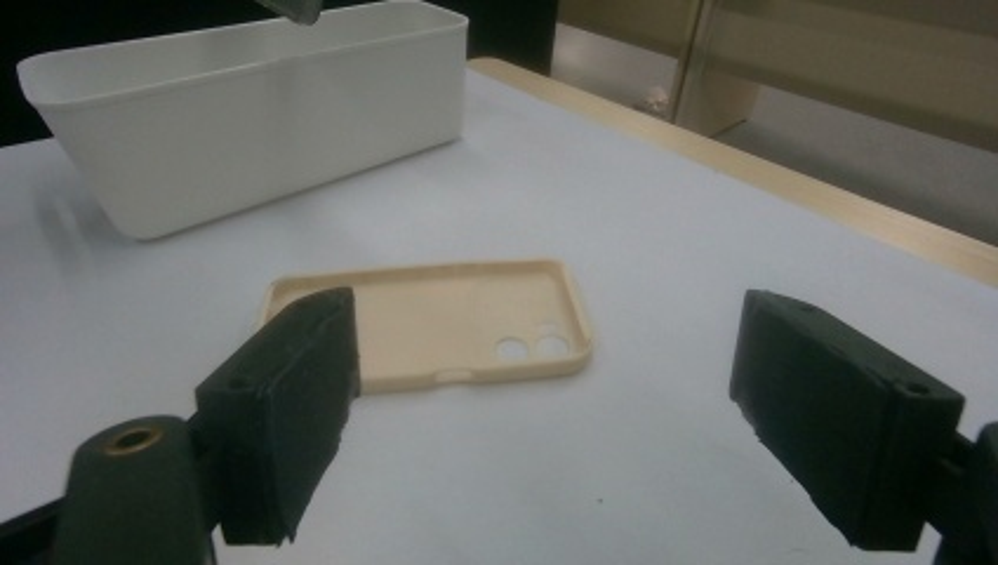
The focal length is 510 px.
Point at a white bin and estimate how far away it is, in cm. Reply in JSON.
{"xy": [234, 111], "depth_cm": 30.8}
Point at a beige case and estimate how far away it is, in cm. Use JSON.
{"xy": [448, 323], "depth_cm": 27.1}
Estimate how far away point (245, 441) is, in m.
0.063
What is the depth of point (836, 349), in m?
0.074
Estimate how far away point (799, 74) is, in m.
1.450
